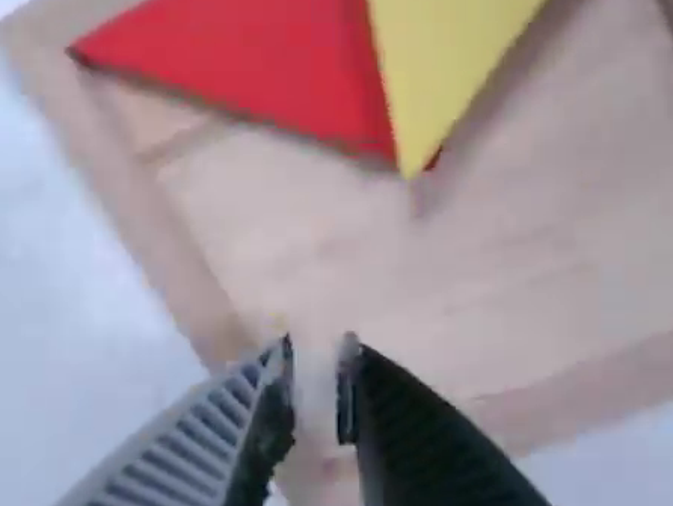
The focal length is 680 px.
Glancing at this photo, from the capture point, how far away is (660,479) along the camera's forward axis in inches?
6.04

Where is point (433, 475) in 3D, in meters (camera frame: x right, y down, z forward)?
(0.013, 0.031, 0.095)

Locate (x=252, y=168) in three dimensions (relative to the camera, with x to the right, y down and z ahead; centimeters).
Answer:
(-1.7, -1.7, 13.5)

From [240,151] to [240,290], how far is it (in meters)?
0.03

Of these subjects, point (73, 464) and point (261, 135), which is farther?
point (73, 464)

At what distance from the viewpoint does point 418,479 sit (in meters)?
0.10

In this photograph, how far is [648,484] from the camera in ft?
0.51

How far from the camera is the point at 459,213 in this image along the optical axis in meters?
0.14

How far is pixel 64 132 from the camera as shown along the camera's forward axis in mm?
134

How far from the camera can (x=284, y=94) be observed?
0.417ft

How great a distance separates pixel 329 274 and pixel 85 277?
5.2 cm

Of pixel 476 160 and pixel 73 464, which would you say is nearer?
pixel 476 160

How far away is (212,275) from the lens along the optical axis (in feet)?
0.47

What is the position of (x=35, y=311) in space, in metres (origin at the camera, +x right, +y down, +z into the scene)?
(-0.066, 0.013, 0.149)

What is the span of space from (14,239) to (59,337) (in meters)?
0.02

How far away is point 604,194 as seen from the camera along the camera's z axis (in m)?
0.13

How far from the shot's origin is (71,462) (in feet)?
0.54

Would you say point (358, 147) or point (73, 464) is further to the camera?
point (73, 464)

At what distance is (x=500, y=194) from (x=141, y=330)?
8.1 centimetres

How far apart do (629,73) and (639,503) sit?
0.10 metres

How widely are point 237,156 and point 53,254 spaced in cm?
4.6
